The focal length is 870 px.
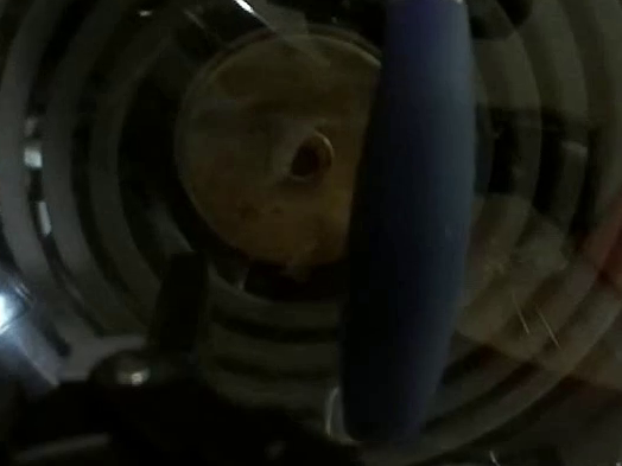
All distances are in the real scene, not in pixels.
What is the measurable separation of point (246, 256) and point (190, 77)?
0.161ft

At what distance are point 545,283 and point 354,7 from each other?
9.3 cm

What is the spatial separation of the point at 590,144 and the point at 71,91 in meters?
0.132

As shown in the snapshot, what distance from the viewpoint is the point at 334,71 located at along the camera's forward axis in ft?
0.692

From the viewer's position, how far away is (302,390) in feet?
0.797

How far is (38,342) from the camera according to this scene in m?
0.232

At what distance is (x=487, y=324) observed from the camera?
0.245 m

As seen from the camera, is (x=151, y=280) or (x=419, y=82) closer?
(x=419, y=82)

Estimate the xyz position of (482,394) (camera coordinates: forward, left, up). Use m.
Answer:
(0.254, -0.049, -0.046)

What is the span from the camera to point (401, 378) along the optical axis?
0.140 m

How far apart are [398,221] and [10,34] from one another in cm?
12.0

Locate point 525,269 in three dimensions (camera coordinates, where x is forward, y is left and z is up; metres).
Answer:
(0.240, -0.058, -0.010)

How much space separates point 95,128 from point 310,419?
3.95 inches

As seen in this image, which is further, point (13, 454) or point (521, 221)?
point (521, 221)

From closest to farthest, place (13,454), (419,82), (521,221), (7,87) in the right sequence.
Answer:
1. (13,454)
2. (419,82)
3. (7,87)
4. (521,221)

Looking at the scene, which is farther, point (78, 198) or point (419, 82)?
point (78, 198)

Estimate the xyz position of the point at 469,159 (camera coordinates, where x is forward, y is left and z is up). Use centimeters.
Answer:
(13.2, -2.4, 1.1)

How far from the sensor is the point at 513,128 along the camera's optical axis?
0.224 metres

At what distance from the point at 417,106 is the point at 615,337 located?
148mm

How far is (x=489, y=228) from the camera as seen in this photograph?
23.4 cm

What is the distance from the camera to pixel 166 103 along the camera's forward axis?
21.1 cm

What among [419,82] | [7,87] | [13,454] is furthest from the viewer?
[7,87]

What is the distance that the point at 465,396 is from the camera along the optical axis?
0.254 meters
